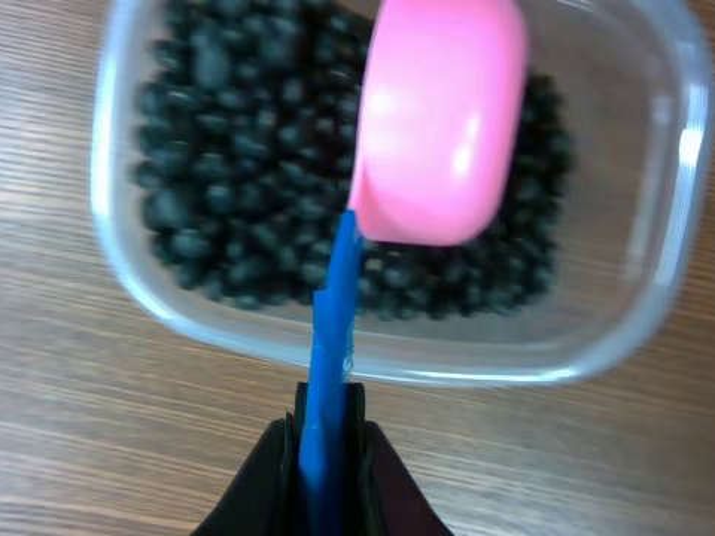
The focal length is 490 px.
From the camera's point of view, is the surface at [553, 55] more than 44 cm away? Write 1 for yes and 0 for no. 0
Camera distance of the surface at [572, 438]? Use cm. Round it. 22 cm
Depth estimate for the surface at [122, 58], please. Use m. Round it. 0.12 m
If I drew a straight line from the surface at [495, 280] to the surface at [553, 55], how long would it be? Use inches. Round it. 4 in
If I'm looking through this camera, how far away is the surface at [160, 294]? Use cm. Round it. 12 cm
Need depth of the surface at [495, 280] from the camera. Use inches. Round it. 7 in
